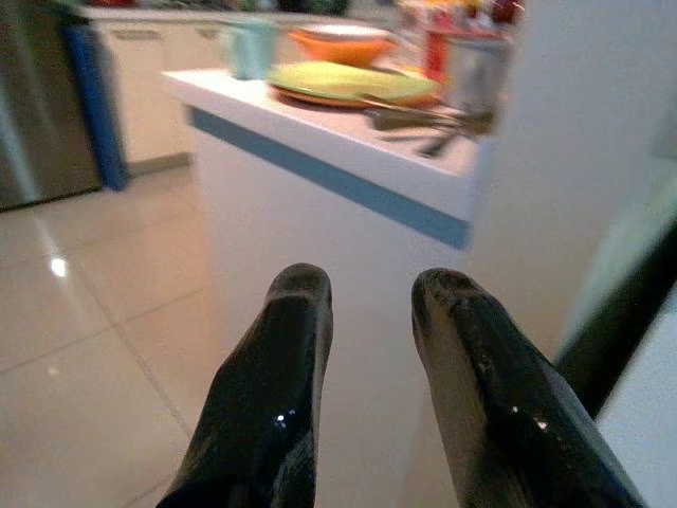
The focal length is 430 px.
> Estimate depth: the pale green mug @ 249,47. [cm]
65.2 centimetres.
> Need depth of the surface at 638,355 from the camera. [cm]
27.8 centimetres.
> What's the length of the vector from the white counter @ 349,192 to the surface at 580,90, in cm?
25.7 centimetres.
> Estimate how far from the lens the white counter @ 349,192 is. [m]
0.478 metres.
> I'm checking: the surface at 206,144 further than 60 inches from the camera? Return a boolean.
False
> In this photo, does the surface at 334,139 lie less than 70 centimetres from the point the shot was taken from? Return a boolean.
True
